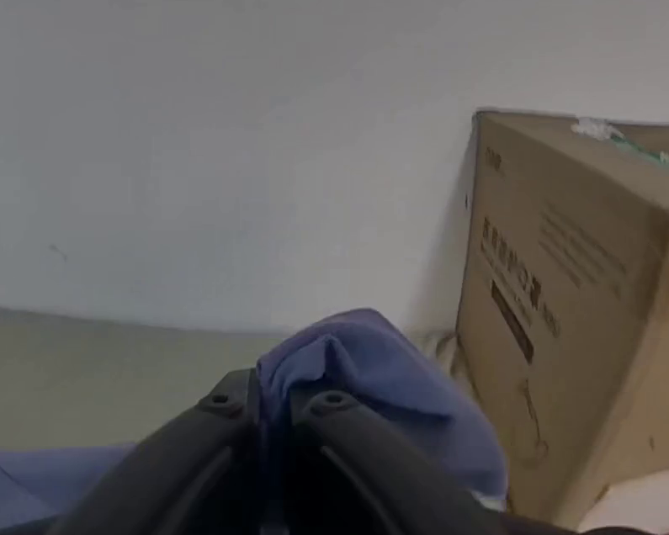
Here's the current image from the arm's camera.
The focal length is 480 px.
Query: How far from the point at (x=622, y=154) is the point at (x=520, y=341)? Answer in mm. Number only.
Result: 309
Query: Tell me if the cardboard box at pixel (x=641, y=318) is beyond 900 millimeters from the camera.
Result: no
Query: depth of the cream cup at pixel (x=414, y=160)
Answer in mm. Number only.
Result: not in frame
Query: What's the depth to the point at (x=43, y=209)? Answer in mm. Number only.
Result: 961
